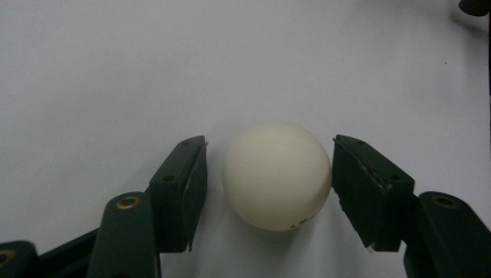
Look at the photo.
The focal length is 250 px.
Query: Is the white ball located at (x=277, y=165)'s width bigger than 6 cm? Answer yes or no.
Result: No.
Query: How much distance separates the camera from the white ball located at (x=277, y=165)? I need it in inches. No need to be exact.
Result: The white ball located at (x=277, y=165) appears at a camera distance of 3 in.
